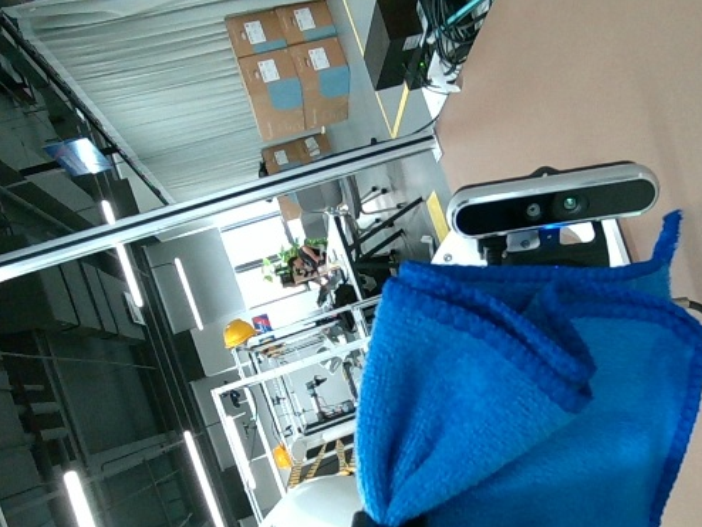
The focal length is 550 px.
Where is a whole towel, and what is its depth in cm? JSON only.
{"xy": [530, 402], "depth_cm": 14.1}
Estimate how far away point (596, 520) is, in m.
0.156
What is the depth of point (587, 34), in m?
0.666
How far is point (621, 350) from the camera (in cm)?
16.0
